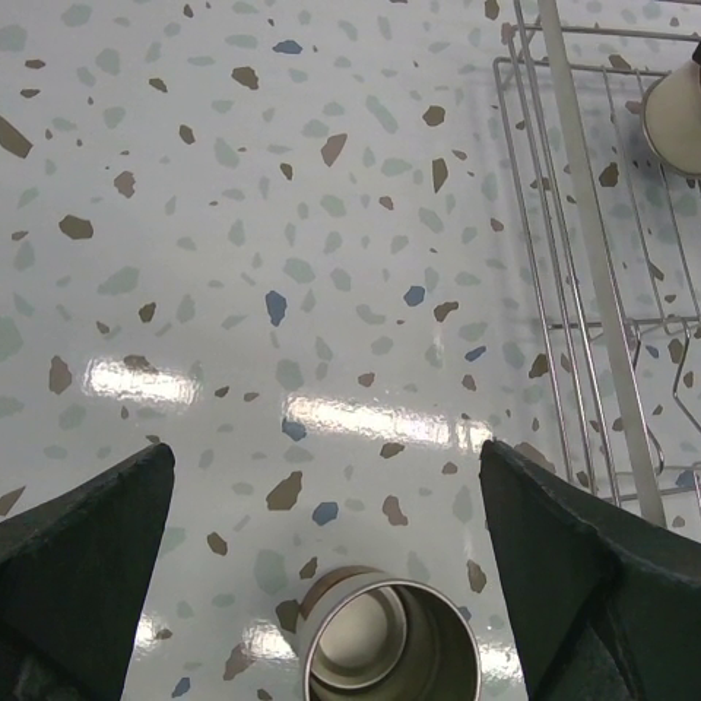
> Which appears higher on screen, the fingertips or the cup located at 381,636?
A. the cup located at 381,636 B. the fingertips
B
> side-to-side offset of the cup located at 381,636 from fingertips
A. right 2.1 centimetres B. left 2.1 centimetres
A
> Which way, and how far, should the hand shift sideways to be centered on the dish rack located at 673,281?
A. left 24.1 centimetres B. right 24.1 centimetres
B
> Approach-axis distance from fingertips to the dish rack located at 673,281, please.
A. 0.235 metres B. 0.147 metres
A
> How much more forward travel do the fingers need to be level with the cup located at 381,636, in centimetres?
1.3 centimetres
